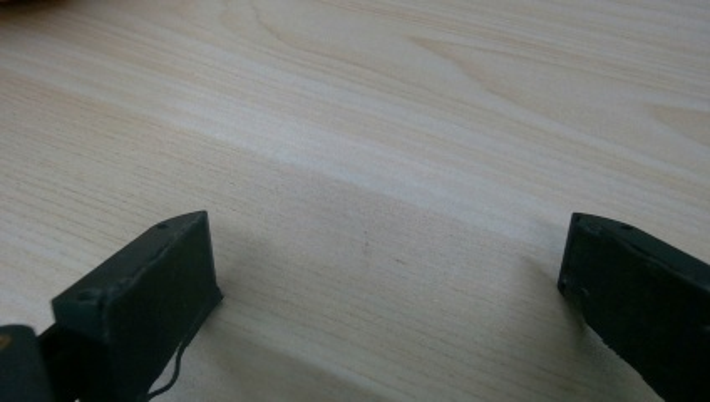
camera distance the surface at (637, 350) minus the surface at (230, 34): -8 cm
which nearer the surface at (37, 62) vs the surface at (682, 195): The surface at (682, 195)
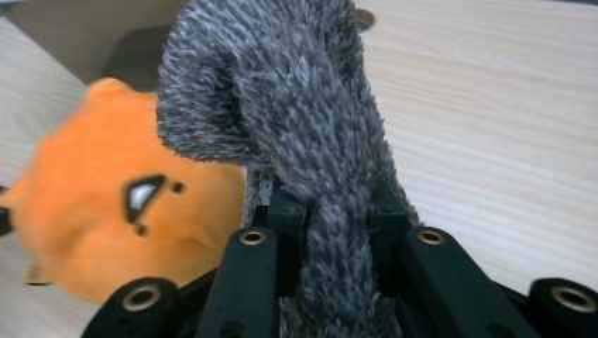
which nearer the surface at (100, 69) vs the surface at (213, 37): The surface at (213, 37)
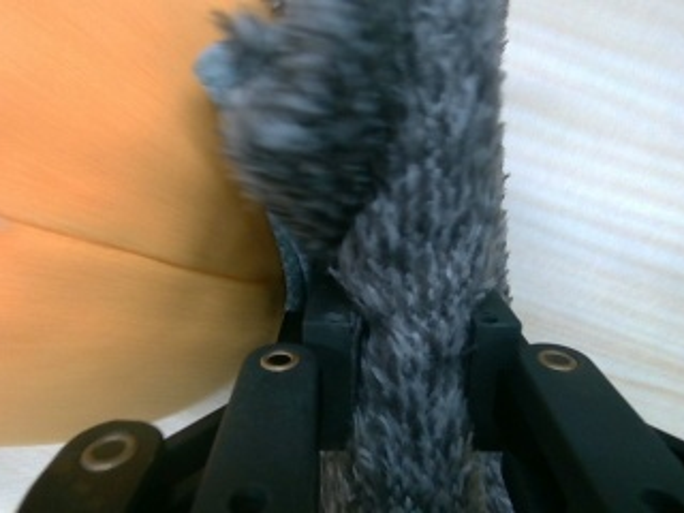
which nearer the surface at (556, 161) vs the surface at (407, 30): The surface at (407, 30)
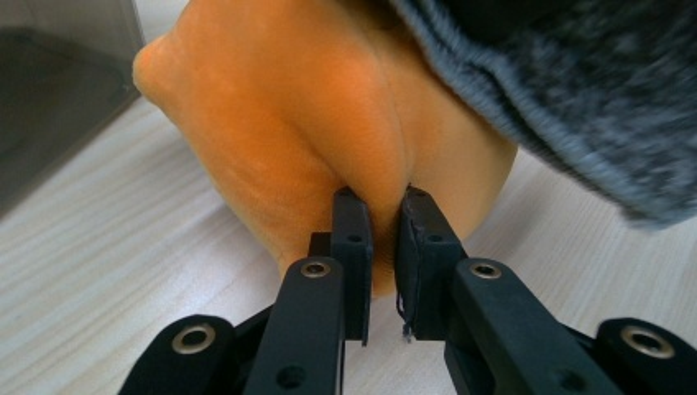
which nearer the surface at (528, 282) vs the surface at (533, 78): The surface at (533, 78)
